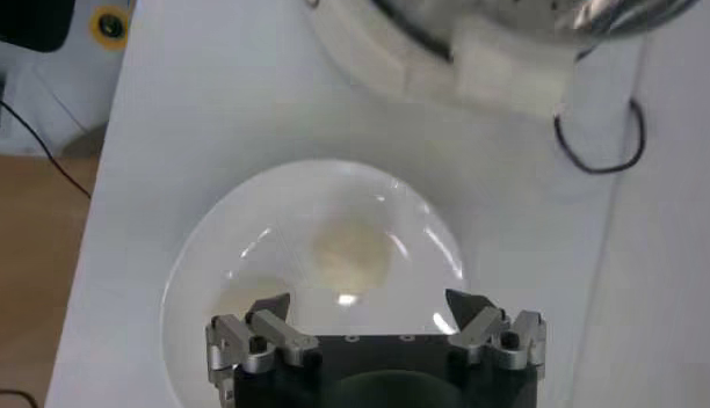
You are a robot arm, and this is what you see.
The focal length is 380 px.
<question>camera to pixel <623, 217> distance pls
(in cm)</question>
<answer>49.8 centimetres</answer>
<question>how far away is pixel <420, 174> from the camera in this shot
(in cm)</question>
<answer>42.9 centimetres</answer>
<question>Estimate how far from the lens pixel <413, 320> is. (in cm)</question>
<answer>42.0 centimetres</answer>
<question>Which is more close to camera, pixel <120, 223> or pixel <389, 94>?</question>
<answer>pixel <120, 223></answer>
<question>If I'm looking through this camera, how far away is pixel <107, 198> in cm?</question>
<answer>34.7 centimetres</answer>
